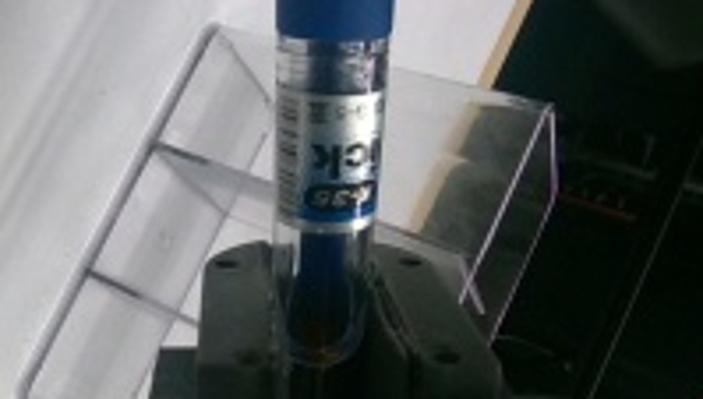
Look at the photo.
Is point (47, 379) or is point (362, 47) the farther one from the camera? point (47, 379)
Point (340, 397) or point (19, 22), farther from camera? point (19, 22)
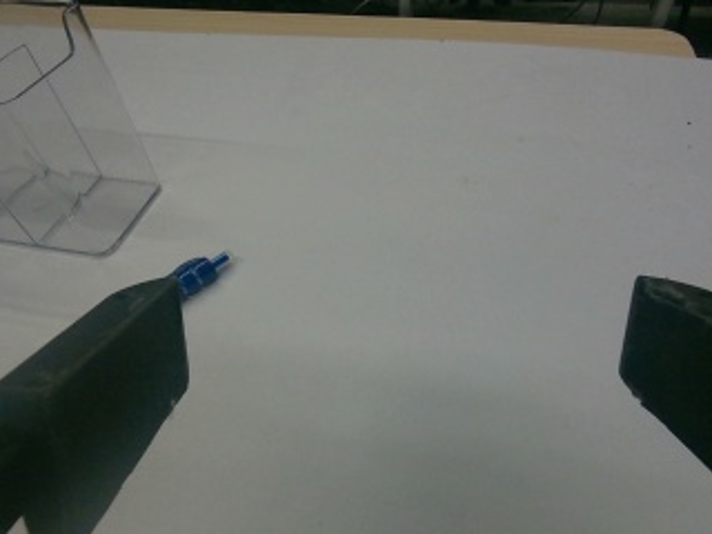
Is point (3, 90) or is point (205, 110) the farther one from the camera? point (205, 110)
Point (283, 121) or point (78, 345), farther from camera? point (283, 121)
